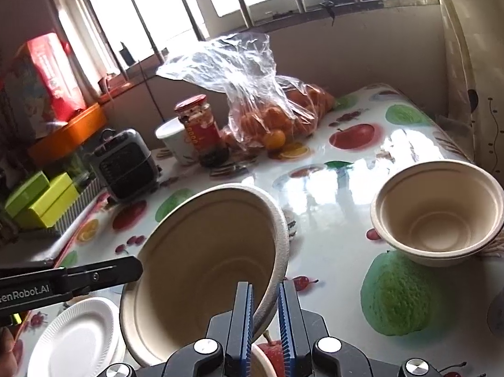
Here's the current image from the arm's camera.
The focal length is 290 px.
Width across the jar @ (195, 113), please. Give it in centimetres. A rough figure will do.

6 cm

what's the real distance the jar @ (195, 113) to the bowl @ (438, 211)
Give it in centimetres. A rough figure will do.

42 cm

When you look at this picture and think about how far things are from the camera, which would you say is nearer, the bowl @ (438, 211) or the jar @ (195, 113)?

the bowl

